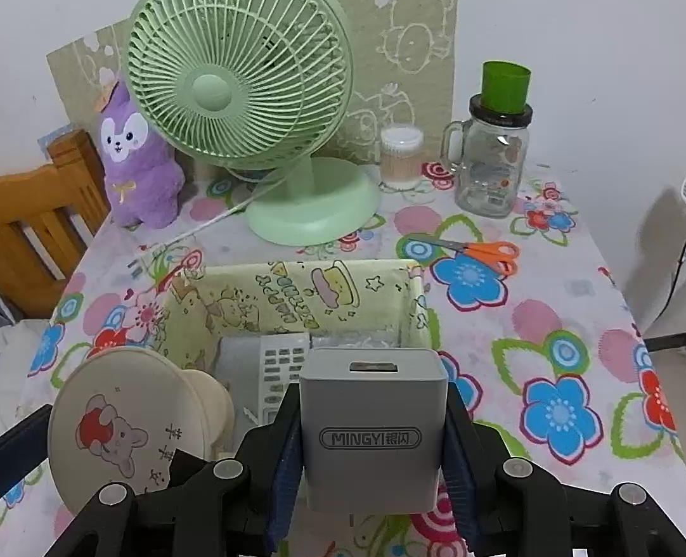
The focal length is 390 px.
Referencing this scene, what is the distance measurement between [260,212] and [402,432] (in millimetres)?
419

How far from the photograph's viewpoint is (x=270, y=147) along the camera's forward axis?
32.9cm

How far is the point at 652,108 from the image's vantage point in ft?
1.463

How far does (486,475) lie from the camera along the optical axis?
0.235 ft

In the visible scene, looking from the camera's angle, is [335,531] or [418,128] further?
[418,128]

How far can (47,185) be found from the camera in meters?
0.531

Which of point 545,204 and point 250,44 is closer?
point 250,44

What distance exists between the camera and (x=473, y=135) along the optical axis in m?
0.398

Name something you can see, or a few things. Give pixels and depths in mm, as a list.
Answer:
- disc (122,433): 114 mm
- grey charger block (372,426): 95 mm
- basket (286,287): 305 mm

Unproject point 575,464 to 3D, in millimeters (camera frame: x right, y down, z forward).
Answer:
(188, 151, 249)

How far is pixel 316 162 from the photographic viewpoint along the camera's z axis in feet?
1.749

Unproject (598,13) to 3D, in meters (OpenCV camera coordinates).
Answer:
(0.342, -0.376, 0.359)

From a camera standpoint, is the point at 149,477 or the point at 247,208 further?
the point at 247,208

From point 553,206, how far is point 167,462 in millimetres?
519

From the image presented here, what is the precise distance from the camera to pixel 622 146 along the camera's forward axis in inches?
20.00

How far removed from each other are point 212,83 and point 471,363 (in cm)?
32.2

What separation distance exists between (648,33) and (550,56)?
0.601 feet

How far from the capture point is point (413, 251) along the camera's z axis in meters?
0.429
